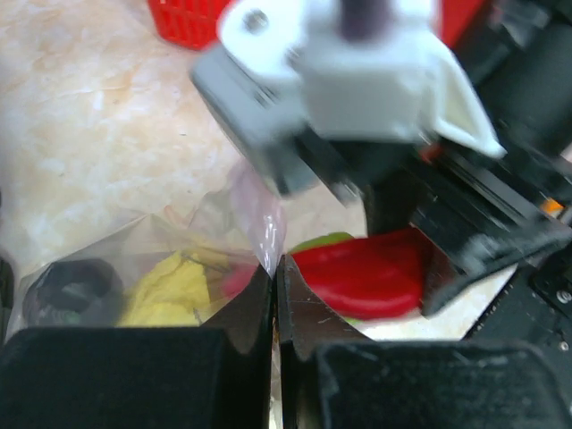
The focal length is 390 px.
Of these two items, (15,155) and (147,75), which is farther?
(147,75)

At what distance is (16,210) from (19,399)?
1.350 feet

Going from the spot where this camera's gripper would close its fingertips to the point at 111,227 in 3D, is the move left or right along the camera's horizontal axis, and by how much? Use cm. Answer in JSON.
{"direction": "left", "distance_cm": 16.8}

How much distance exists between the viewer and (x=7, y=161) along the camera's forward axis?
0.377 metres

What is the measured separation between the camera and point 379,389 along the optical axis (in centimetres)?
3.1

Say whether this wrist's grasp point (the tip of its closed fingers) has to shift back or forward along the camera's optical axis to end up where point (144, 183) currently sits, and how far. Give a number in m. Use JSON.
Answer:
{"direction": "forward", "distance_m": 0.246}

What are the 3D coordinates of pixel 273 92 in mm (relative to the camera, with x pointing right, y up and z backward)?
(-3, 28, -88)

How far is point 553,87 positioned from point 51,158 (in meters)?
0.419

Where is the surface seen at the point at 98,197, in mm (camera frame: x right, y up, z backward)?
(-188, 17, -382)

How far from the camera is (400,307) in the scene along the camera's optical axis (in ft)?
0.617

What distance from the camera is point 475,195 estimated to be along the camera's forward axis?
0.111 metres

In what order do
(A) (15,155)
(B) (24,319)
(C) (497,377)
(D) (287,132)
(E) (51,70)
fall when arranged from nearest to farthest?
(C) (497,377) → (D) (287,132) → (B) (24,319) → (A) (15,155) → (E) (51,70)

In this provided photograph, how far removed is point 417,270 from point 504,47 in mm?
107

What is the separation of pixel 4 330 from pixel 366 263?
1.002 feet

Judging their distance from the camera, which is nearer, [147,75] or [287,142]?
[287,142]

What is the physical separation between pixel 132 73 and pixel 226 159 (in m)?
0.151

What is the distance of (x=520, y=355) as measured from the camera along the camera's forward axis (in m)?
0.033

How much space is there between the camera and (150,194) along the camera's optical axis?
392 mm

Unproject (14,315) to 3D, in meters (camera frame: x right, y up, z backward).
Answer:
(-0.240, -0.089, -0.333)

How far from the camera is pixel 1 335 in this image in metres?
0.306

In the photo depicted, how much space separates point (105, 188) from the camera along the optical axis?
1.268 ft

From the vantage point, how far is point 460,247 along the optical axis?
0.111m

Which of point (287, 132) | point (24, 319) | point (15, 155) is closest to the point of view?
point (287, 132)

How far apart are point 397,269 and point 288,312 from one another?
0.379 ft

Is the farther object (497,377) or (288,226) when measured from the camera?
(288,226)

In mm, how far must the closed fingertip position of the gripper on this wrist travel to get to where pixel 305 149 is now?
70

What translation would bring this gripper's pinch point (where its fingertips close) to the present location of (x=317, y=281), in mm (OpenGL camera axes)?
(18, -13, -39)
